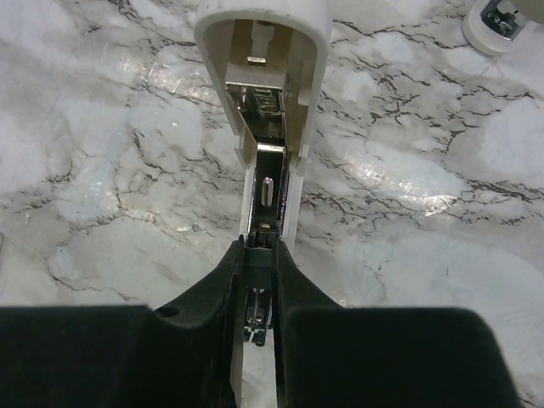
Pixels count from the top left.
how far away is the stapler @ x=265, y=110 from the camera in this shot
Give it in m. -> about 0.105 m
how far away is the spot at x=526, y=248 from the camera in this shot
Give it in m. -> about 0.175 m
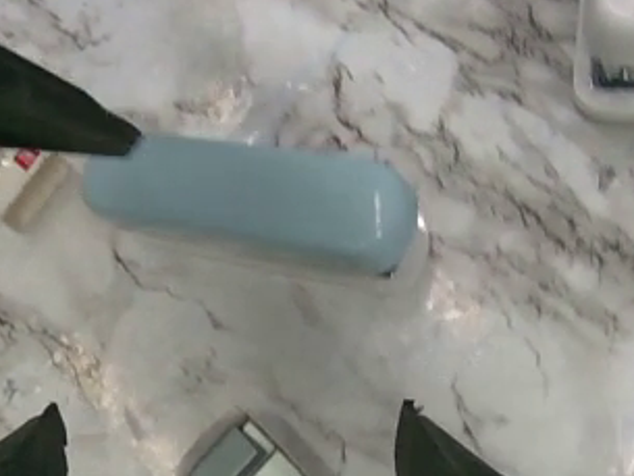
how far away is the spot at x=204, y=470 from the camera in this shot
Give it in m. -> about 0.248 m
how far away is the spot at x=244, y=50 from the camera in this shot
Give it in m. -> about 0.293 m
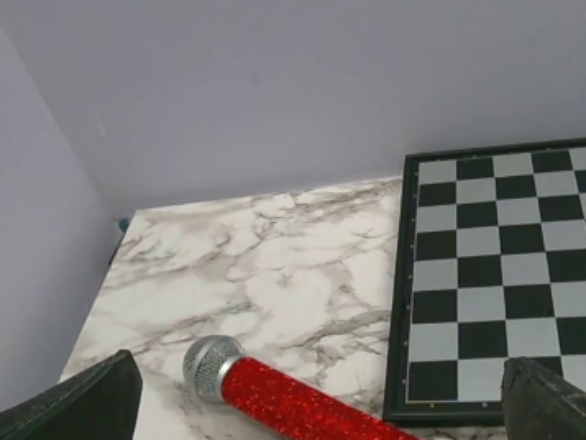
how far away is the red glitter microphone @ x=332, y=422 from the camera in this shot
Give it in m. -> about 0.414 m
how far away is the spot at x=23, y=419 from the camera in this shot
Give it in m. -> about 0.103 m
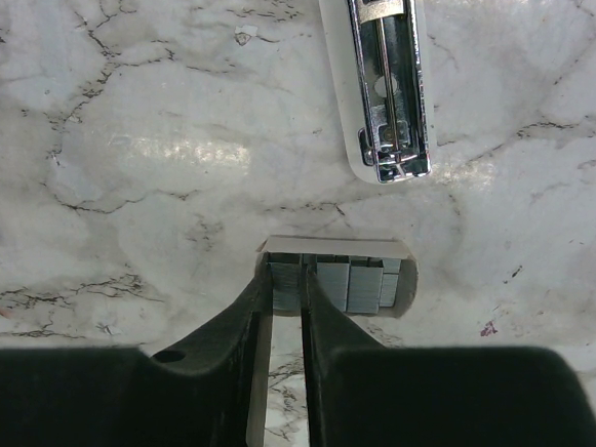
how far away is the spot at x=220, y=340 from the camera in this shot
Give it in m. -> about 0.086 m
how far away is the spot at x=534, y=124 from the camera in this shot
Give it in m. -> about 0.137 m
